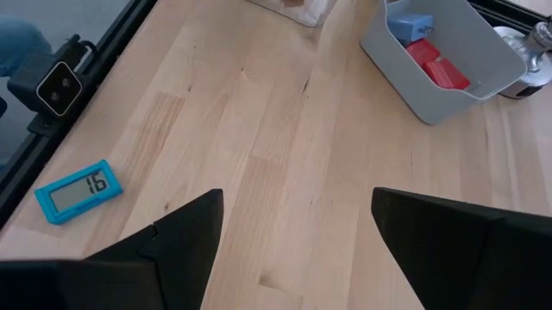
Question: If this photo were rotated 90 degrees clockwise, would the grey display be above or below the blue block @ x=410, y=26?
Answer: above

Question: If the image were flipped only top to bottom, which side of the grey display would the blue block @ x=410, y=26 be on, right or left?
Answer: right

Question: If a photographer sorted just the blue block @ x=410, y=26 and the grey display into near and far layers, would the blue block @ x=410, y=26 go in the foreground or the background?
Answer: the background

Question: Suppose a depth-based mist overlay is applied to the picture. Which of the blue block @ x=410, y=26 or the grey display would be hidden less by the mist?
Answer: the grey display

